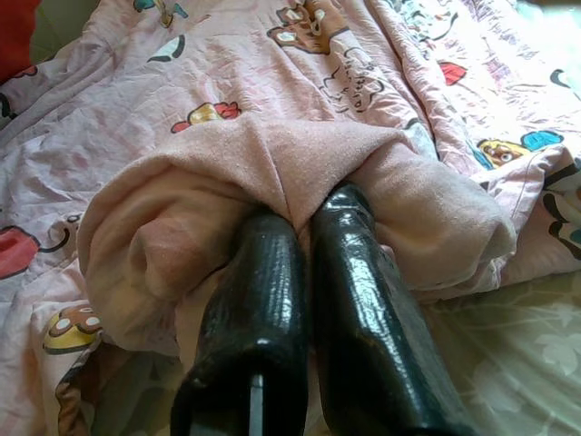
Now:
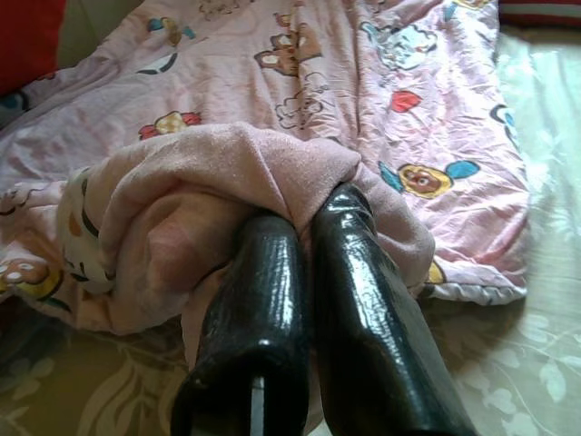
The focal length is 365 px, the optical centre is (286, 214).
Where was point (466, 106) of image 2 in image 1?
[519, 74]
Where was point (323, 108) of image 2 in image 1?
[384, 87]
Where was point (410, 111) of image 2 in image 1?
[460, 83]
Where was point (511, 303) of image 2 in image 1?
out of view
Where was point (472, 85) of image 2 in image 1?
[518, 52]
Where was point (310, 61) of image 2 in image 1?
[342, 35]
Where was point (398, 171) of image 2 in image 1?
[478, 148]
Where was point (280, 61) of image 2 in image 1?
[298, 37]
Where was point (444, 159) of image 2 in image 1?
[515, 131]
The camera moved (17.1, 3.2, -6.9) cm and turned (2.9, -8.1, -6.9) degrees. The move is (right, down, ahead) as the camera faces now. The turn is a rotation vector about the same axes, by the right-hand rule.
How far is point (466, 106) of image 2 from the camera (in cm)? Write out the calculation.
In image 1: (519, 74)
Lens distortion: small
Corrected for the turn = (519, 74) rotated by (-2.9, 8.1, 6.9) degrees = (611, 115)
Shift in x = 611 - 466 = 145 px
Pixels from centre = 611 - 286 = 325 px
Depth = (focal length · move right - pixels from centre · move ahead) / shift = (365 · 17.1 - 325 · (-6.9)) / 145 = (6241.5 - (-2242.5)) / 145 = 8484 / 145 = 58.5 cm
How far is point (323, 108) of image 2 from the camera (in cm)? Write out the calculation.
In image 1: (384, 87)
Lens distortion: small
Corrected for the turn = (384, 87) rotated by (-2.9, 8.1, 6.9) degrees = (454, 118)
Shift in x = 454 - 323 = 131 px
Pixels from centre = 454 - 286 = 168 px
Depth = (focal length · move right - pixels from centre · move ahead) / shift = (365 · 17.1 - 168 · (-6.9)) / 131 = (6241.5 - (-1159.2)) / 131 = 7400.7 / 131 = 56.5 cm
